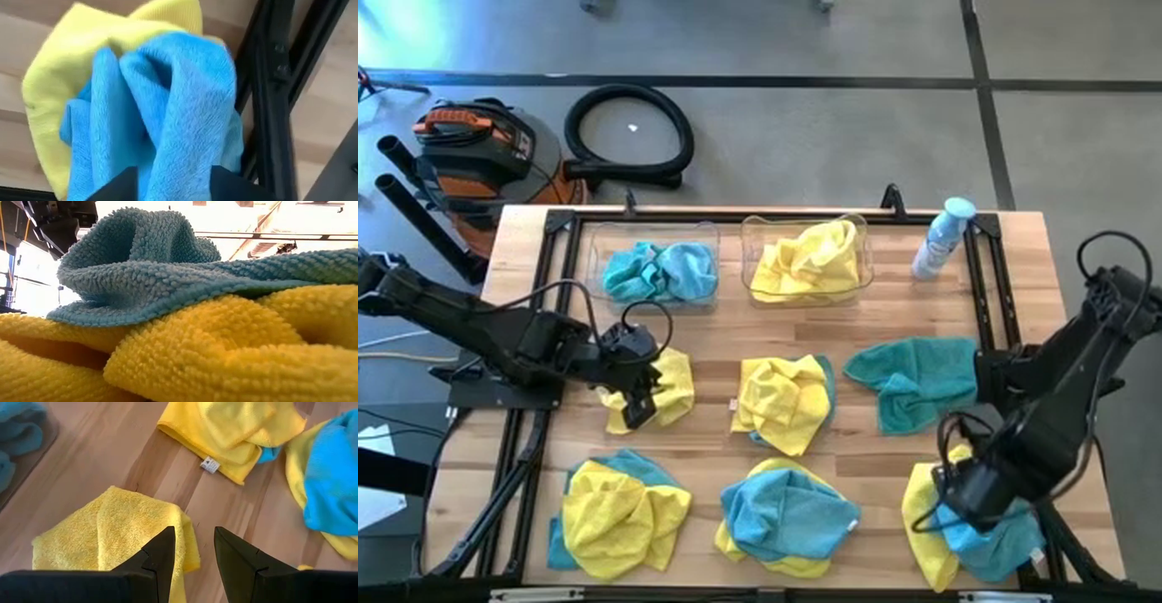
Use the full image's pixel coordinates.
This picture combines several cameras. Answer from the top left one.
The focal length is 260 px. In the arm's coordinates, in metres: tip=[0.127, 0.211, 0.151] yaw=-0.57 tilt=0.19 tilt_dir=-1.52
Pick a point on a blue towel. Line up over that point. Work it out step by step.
Blue towel: pixel (164, 125)
Where the gripper would land: (164, 130)
Gap right in the image ≈ 0.000 m
Gap up in the image ≈ 0.001 m
Image right, in the arm's axes = (cos(yaw), sin(yaw)) = (cos(-0.57), sin(-0.57)) = (0.842, -0.540)
Image up, in the arm's axes = (-sin(yaw), cos(yaw)) = (0.540, 0.842)
Move = gap right · image right + gap up · image up = 0.000 · (0.842, -0.540) + 0.001 · (0.540, 0.842) = (0.001, 0.001) m
Target = tip + move = (0.127, 0.211) + (0.001, 0.001) = (0.128, 0.212) m
Length of the move = √(0.001² + 0.001²) = 0.001 m
Lined up to begin with (within 0.02 m)? 0.001 < 0.02, so yes
